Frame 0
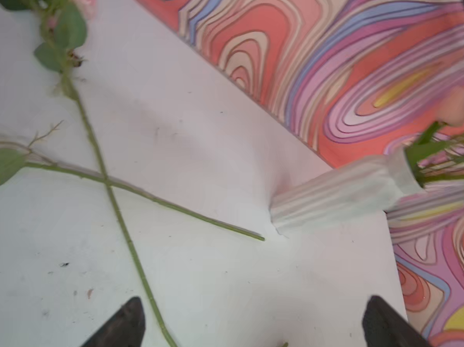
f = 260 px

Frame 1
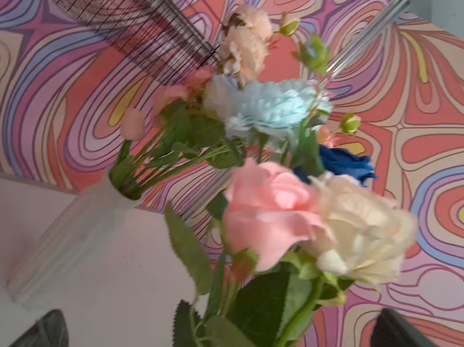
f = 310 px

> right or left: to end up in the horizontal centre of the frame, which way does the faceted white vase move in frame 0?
left
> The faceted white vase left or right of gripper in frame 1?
left
